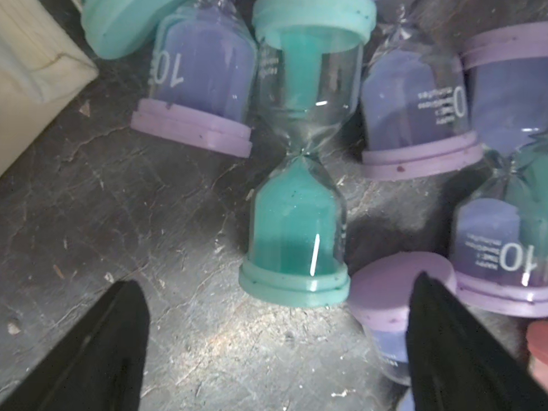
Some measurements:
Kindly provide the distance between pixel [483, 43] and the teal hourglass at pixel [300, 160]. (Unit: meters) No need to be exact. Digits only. 0.08
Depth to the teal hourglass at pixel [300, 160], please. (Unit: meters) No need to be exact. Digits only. 0.14
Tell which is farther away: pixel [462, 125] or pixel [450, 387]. pixel [462, 125]
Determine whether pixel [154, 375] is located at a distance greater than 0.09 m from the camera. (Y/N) Y
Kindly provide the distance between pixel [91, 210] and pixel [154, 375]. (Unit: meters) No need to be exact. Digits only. 0.07
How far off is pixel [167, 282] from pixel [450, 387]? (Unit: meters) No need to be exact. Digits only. 0.12
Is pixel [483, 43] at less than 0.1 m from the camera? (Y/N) N
